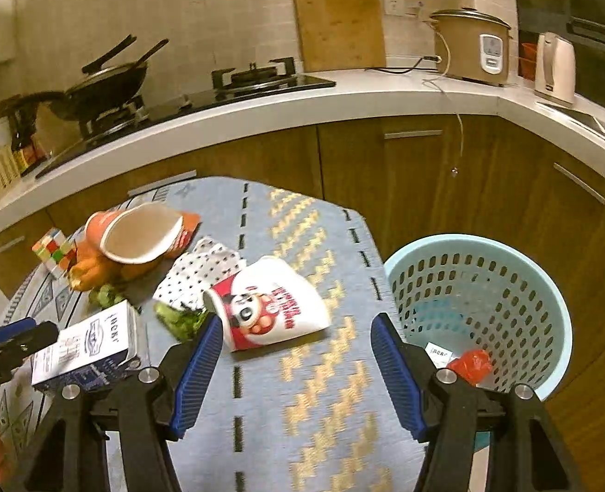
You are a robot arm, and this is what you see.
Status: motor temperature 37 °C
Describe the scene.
A gripper is held over a cloth-covered table in a kitchen, with paper cups, a box and other small items on it. A light blue plastic basket stands beside the table. Behind are wooden cabinets and a pale counter with a stove, a cooker and a kettle.

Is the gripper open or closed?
It's open.

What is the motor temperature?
37 °C

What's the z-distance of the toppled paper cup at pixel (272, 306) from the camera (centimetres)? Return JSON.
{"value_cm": 19.5}

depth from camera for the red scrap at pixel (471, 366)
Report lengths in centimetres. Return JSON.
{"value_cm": 36.3}

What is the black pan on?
The black pan is on the stove.

